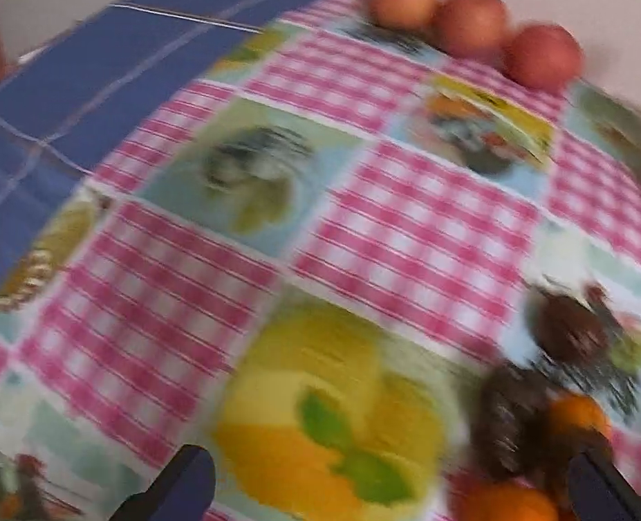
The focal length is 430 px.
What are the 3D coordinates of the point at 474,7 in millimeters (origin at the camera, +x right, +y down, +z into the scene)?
(131, -243, 329)

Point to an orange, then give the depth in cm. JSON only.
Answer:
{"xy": [577, 416], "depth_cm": 16.1}

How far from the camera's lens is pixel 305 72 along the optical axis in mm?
331

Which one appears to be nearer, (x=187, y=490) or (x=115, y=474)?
(x=187, y=490)

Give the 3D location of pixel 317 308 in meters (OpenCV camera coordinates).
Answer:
(-0.002, 0.025, 0.220)

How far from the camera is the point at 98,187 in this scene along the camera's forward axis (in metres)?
0.27

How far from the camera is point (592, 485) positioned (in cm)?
7.6

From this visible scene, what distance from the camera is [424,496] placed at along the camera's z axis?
16.8cm

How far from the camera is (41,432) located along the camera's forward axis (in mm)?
178

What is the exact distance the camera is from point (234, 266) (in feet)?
0.77

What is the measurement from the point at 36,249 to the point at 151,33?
28.2 centimetres

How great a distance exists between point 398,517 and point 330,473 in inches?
1.47

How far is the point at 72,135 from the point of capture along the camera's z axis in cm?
30.0

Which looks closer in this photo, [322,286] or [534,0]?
[322,286]

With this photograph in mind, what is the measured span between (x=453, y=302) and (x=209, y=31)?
0.36 m

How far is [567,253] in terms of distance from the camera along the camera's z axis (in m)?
0.24

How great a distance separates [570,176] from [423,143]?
0.12m
